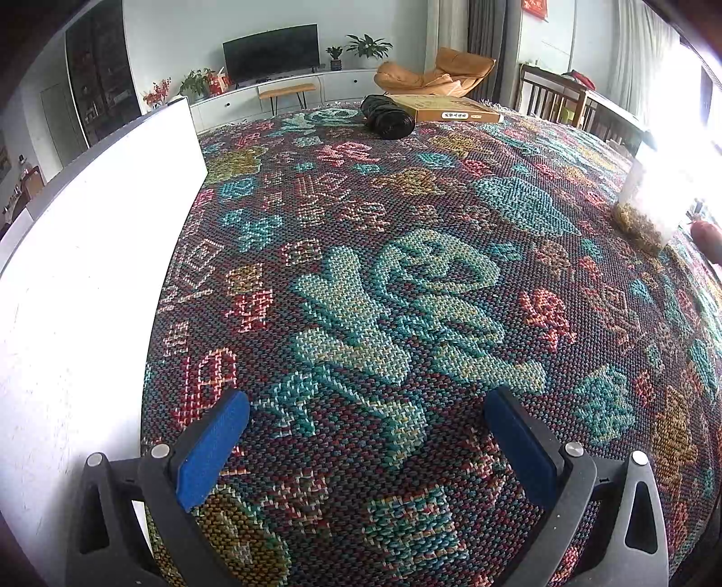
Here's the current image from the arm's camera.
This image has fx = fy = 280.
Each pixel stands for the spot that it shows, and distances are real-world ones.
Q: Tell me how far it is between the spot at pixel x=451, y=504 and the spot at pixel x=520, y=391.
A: About 0.060 m
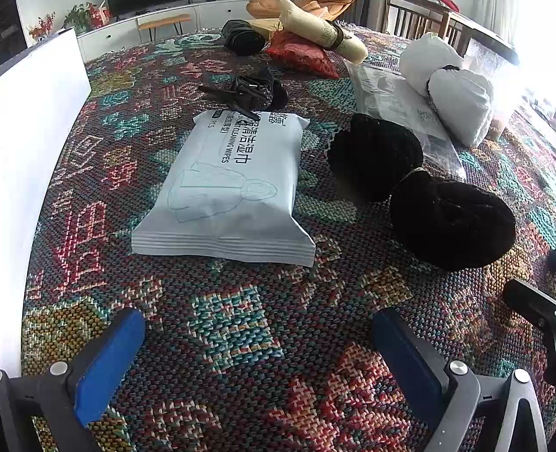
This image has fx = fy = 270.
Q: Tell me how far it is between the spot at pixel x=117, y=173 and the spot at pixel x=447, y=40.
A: About 2.611 m
